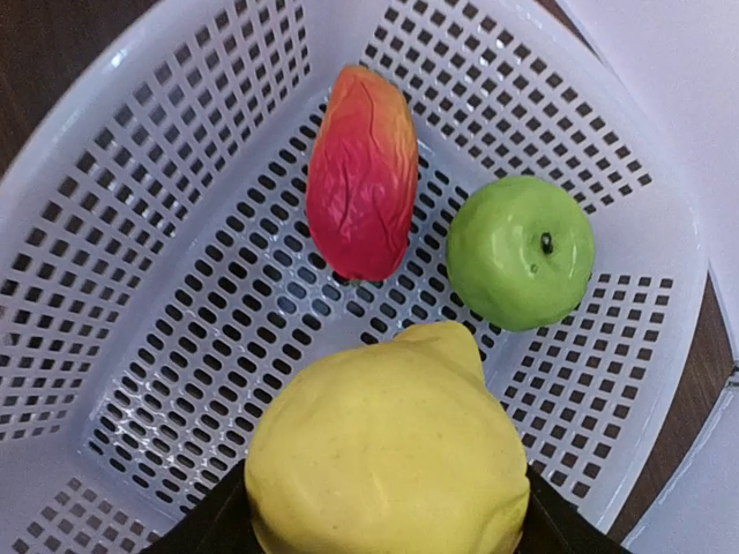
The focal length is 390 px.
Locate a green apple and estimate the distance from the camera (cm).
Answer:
(520,253), 16.6 cm

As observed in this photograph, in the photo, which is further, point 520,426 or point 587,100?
point 520,426

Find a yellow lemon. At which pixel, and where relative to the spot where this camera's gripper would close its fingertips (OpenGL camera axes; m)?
(387, 451), offset (0.001, 0.022, 0.025)

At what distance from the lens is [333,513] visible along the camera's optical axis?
0.199ft

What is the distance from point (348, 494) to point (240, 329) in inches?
5.89

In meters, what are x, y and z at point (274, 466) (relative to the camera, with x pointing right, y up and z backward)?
(-0.020, -0.037, -0.069)

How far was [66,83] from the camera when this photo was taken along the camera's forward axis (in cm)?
18.1

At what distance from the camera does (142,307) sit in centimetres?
17.3

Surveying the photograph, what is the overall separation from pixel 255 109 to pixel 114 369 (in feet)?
0.499

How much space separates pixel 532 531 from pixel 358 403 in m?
0.050

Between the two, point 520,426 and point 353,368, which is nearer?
point 353,368

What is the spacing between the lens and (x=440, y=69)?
0.617 feet

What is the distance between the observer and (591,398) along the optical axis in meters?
0.174

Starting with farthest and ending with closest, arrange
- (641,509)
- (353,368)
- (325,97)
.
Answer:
(641,509) > (325,97) > (353,368)

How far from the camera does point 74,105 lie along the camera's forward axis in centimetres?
9.0

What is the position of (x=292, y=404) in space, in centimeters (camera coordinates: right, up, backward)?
(-1.7, -2.7, -7.8)

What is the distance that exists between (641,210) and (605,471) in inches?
5.50

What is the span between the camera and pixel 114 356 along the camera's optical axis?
0.548 ft

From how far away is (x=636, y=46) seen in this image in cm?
28.4
